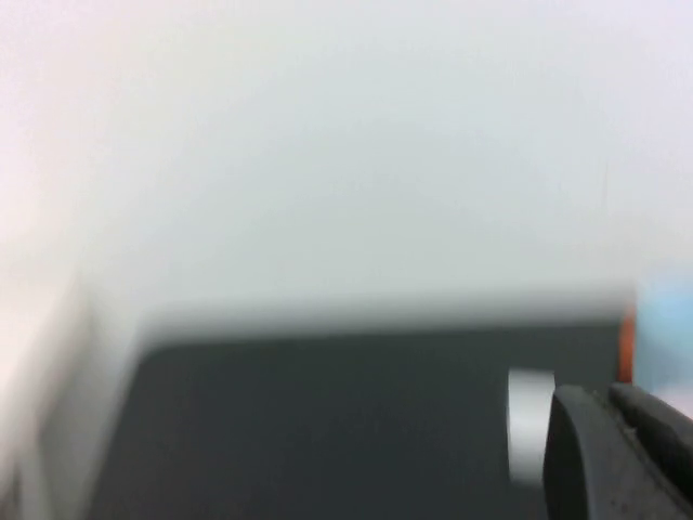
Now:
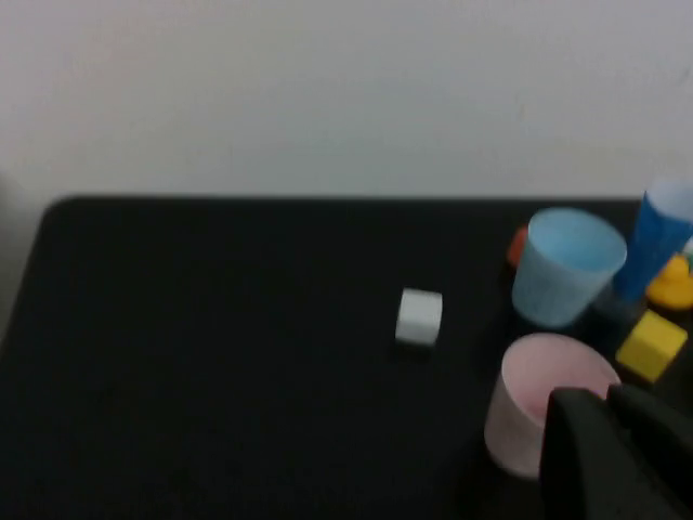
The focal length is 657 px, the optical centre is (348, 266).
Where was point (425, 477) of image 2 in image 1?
out of view
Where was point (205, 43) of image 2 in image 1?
[289, 185]
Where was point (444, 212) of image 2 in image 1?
[534, 339]
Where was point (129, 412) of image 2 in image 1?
out of view
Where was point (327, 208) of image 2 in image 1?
[411, 342]
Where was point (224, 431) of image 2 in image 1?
out of view
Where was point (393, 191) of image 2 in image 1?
[477, 323]
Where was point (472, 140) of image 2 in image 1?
[552, 262]
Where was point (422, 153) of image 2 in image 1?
[502, 280]
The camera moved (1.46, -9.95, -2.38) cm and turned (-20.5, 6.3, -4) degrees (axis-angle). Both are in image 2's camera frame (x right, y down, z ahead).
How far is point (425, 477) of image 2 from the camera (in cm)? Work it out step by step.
Same point in image 1: out of view, so can't triangulate
Depth ≈ 46.0 cm
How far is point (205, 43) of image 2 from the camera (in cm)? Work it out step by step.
Same point in image 1: (289, 185)
Lens distortion: small
Without the rotation = (289, 185) rotated by (20.5, -6.3, 4) degrees = (218, -88)
Disparity in y = -88 − 43 = -131 px
Pixels from centre = -88 − 266 = -354 px
Depth = (focal length × move down − pixels from centre × move ahead) / disparity = (657 × (-9.95) − (-354) × (-2.38)) / (-131) = (-6537.15 − 842.52) / (-131) = -7379.67 / (-131) = 56.3 cm
